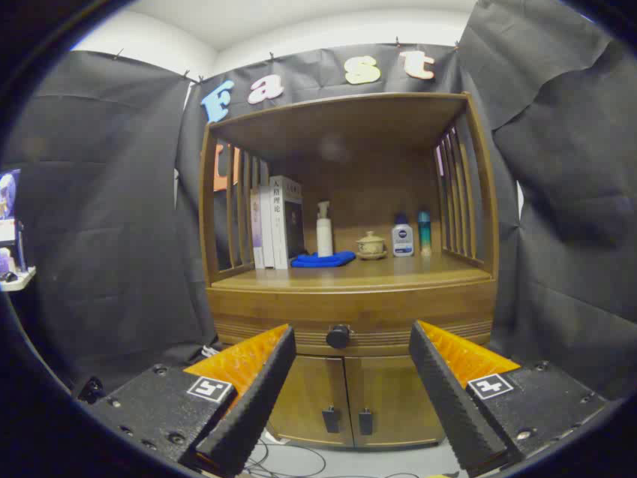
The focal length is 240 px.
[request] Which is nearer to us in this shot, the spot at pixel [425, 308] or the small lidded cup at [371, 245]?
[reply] The spot at pixel [425, 308] is the nearer one.
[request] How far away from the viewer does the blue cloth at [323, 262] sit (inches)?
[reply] I'd estimate 25.3 in.
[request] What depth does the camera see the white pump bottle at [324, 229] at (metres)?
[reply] Looks like 0.736 m.
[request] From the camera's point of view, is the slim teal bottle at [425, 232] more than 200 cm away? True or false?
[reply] false
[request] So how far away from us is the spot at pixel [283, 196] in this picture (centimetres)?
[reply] The camera is 64.9 cm from the spot at pixel [283, 196].
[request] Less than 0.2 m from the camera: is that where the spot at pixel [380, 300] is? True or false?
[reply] false
